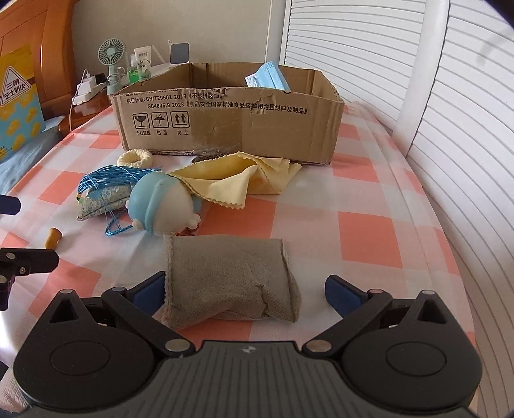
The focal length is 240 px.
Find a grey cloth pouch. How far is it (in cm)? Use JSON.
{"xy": [231, 280], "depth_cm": 13.5}
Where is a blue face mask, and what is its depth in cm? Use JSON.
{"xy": [268, 79], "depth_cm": 26.7}
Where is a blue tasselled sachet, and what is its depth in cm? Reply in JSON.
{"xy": [103, 193], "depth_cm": 18.0}
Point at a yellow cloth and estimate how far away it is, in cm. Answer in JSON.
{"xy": [231, 183], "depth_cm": 17.4}
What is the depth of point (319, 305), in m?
0.144
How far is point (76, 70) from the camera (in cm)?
67.7
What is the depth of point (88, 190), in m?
0.182
